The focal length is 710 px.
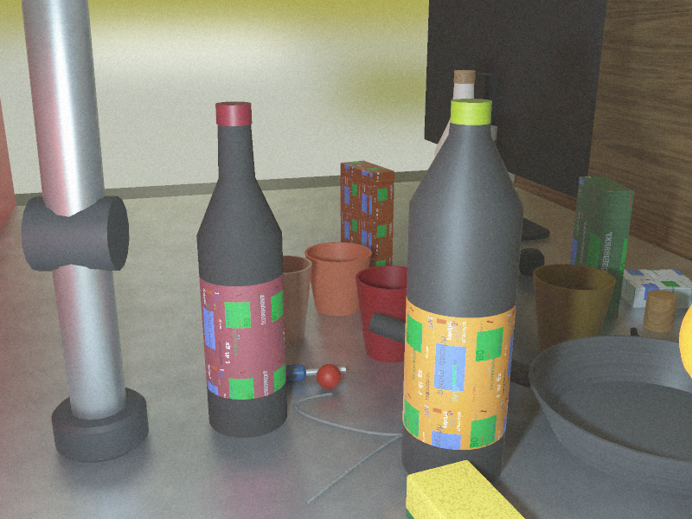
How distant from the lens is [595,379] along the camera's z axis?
75.5 centimetres

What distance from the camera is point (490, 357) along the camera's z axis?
1.806ft

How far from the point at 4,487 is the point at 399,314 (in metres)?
0.412

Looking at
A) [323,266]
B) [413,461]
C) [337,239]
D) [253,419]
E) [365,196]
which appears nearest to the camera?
[413,461]

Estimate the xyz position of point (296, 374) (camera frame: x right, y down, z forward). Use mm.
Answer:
(-53, 122, 754)

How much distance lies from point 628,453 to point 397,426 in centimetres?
20.9

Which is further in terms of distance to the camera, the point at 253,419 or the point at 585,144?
the point at 585,144

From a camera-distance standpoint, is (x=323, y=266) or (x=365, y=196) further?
(x=365, y=196)

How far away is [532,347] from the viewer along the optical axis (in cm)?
84.5

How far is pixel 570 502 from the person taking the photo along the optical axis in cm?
57.2

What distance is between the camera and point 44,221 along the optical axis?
56.6cm

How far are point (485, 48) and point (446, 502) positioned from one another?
959 mm

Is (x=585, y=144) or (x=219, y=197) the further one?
(x=585, y=144)

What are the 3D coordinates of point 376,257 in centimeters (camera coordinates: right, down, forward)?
(4.4, -0.3, 101.6)

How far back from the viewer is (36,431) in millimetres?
671

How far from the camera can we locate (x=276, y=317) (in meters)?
0.642

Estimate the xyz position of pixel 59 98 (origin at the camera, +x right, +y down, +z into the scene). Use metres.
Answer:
(-0.220, -0.124, 0.545)

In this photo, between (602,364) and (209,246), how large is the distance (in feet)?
1.433

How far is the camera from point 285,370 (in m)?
0.675

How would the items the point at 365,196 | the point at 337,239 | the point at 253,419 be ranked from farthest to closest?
the point at 337,239, the point at 365,196, the point at 253,419

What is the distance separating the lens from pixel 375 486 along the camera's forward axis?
1.940 feet

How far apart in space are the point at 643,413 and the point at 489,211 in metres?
0.320

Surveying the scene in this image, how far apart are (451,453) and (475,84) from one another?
852 millimetres
